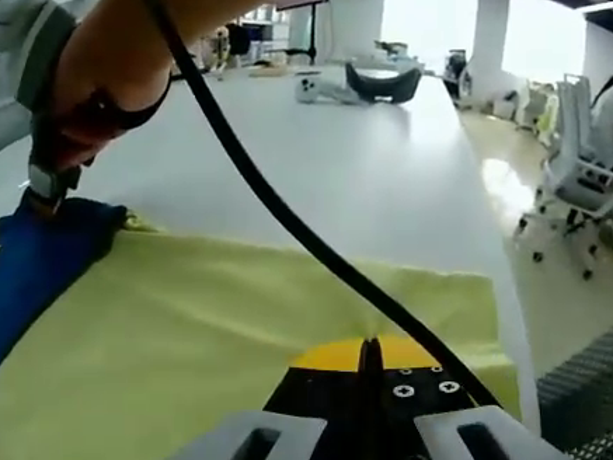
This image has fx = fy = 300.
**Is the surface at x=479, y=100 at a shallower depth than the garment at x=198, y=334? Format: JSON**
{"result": false}

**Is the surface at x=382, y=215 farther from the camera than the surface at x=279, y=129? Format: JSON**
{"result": false}

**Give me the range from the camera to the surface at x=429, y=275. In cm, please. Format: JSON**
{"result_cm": 14.9}

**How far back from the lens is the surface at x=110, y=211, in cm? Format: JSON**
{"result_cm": 20.1}

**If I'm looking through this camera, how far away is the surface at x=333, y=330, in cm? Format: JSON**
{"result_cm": 13.0}

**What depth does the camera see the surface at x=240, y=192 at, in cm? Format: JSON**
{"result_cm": 24.2}

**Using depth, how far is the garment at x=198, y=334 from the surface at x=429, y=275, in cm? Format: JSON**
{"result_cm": 12.2}

